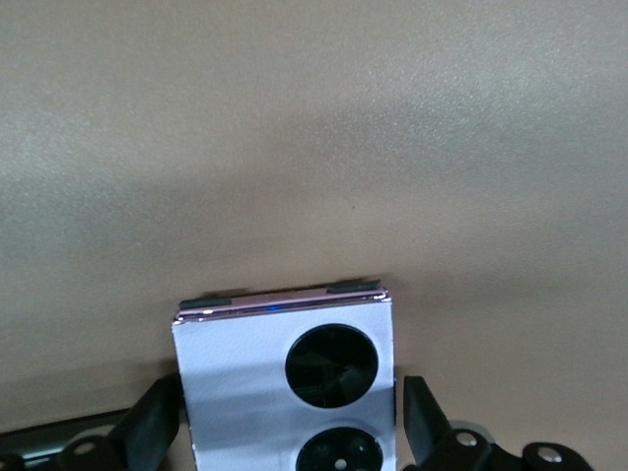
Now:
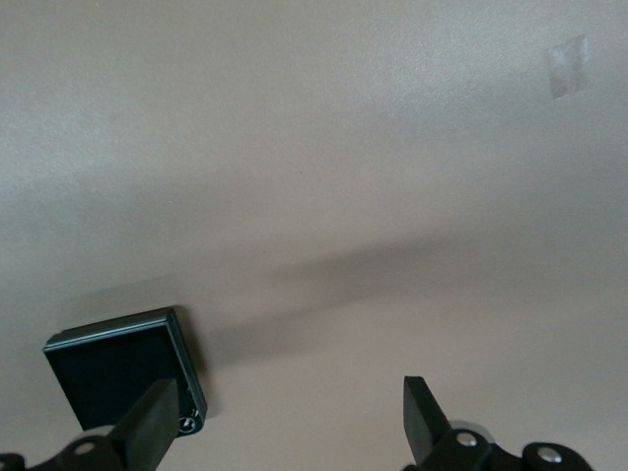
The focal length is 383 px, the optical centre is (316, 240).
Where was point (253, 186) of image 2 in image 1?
[277, 226]
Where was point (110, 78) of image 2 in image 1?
[48, 32]
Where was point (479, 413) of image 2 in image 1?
out of view
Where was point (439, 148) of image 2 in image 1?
[568, 181]
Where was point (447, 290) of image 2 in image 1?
[557, 394]
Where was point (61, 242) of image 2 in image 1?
out of view
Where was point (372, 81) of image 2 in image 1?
[477, 69]
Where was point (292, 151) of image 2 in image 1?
[343, 173]
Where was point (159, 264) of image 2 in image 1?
[115, 342]
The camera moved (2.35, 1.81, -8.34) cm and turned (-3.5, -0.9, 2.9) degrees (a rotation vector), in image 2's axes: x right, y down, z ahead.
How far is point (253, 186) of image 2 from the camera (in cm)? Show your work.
Match in image 1: (277, 226)
Lens distortion: small
Without the rotation = (277, 226) rotated by (3.5, 0.9, -2.9) degrees = (282, 204)
Disparity in x = 282 - 253 = 29 px
Pixels from centre = 282 - 316 = -34 px
Depth = (focal length · move right - pixels from centre · move ahead) / disparity = (383 · 2.35 - (-34) · (-8.34)) / 29 = (900.05 - 283.56) / 29 = 616.49 / 29 = 21.3 cm
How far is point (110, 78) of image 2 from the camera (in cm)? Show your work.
Match in image 1: (48, 32)
Lens distortion: small
Without the rotation = (48, 32) rotated by (3.5, 0.9, -2.9) degrees = (37, 17)
Disparity in x = 37 - 110 = -73 px
Pixels from centre = 37 - 316 = -279 px
Depth = (focal length · move right - pixels from centre · move ahead) / disparity = (383 · 2.35 - (-279) · (-8.34)) / (-73) = (900.05 - 2326.86) / (-73) = -1426.81 / (-73) = 19.5 cm
